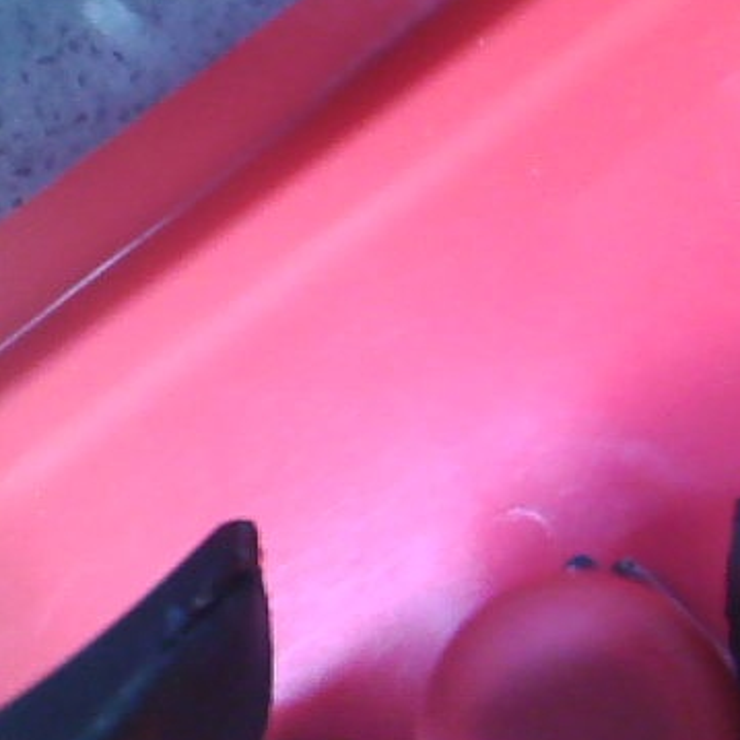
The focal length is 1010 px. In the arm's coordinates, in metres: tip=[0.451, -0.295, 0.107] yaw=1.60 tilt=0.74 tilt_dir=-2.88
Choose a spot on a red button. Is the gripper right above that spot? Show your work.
Red button: pixel (588, 708)
Going straight down, the gripper lands at: (512, 588)
Offset right in the image: about 0.010 m
Offset up in the image: about -0.012 m
Image right, in the arm's axes = (cos(yaw), sin(yaw)) = (cos(1.60), sin(1.60)) = (-0.029, 1.000)
Image up, in the arm's axes = (-sin(yaw), cos(yaw)) = (-1.000, -0.029)
Move = offset right * image right + offset up * image up = 0.010 * (-0.029, 1.000) + (-0.012) * (-1.000, -0.029) = (0.012, 0.010) m
Goal = tip + move = (0.451, -0.295) + (0.012, 0.010) = (0.463, -0.285) m
Distance to move = sqrt(0.012^2 + 0.010^2) = 0.016 m
Lined up (within 0.02 m)? 0.016 < 0.02, so yes
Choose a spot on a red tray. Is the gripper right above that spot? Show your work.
Red tray: pixel (697, 250)
Going straight down, the gripper lands at: (512, 588)
Offset right in the image: about 0.025 m
Offset up in the image: about 0.070 m
Image right, in the arm's axes = (cos(yaw), sin(yaw)) = (cos(1.60), sin(1.60)) = (-0.029, 1.000)
Image up, in the arm's axes = (-sin(yaw), cos(yaw)) = (-1.000, -0.029)
Move = offset right * image right + offset up * image up = 0.025 * (-0.029, 1.000) + 0.070 * (-1.000, -0.029) = (-0.071, 0.023) m
Goal = tip + move = (0.451, -0.295) + (-0.071, 0.023) = (0.380, -0.272) m
Distance to move = sqrt((-0.071)^2 + 0.023^2) = 0.075 m
Lined up (within 0.02 m)? 0.075 >= 0.02, so no
